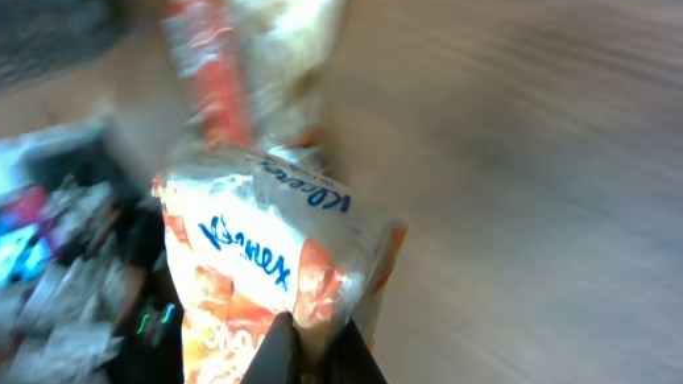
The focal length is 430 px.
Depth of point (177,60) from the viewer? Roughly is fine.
roughly 416 millimeters
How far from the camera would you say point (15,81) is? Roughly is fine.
roughly 375 millimeters
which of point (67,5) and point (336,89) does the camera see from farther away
point (67,5)
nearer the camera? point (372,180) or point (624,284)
point (624,284)
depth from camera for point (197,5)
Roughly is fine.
roughly 226 millimeters
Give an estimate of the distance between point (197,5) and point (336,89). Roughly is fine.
roughly 89 millimeters
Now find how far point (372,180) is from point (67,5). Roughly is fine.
roughly 341 millimeters
